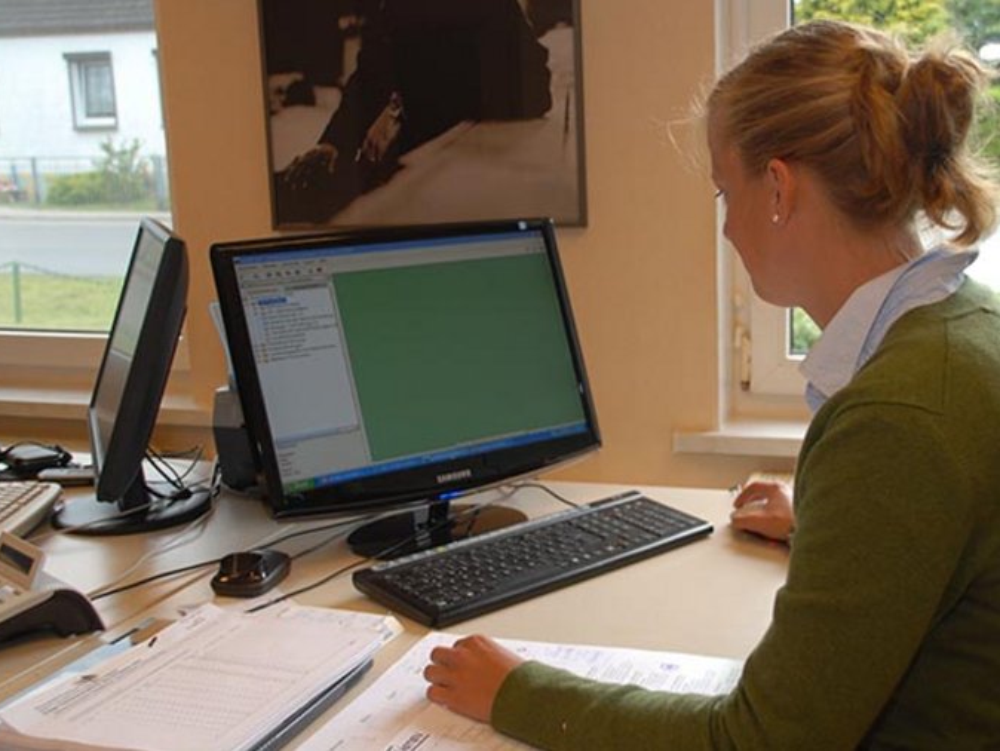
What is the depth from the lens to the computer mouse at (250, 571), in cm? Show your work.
Edge pixels: (213, 576), (290, 571)
Real size parallel to the image plane ~ 9.5 cm
Size in pixels = sqrt((290 - 213)**2 + (576 - 571)**2) = 77 px
Focal length ~ 1130 px
Depth = focal length * real size / size in pixels = 1130 * 9.5 / 77 = 139.4 cm
